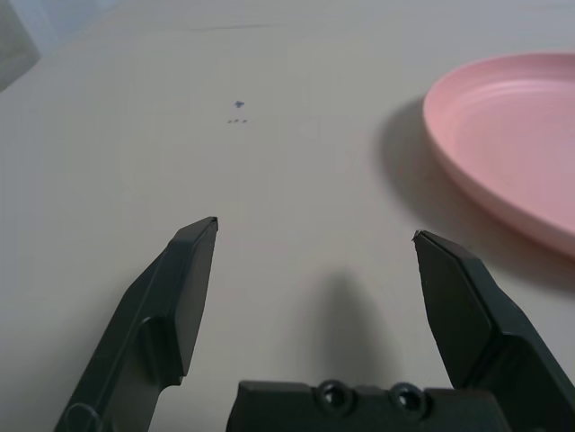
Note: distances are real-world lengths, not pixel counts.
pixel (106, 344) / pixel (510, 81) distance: 29.7 centimetres.
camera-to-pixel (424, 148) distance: 23.1 centimetres.
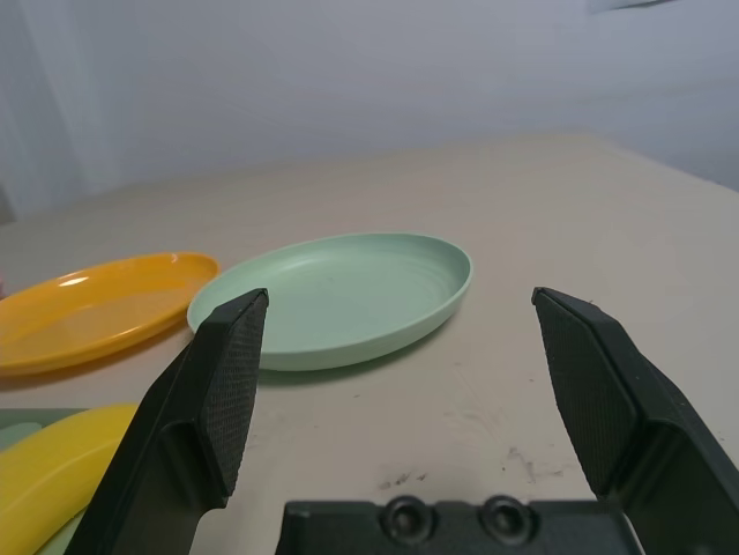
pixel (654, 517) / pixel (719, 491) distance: 1.6 centimetres.
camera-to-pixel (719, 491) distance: 6.7 centimetres.
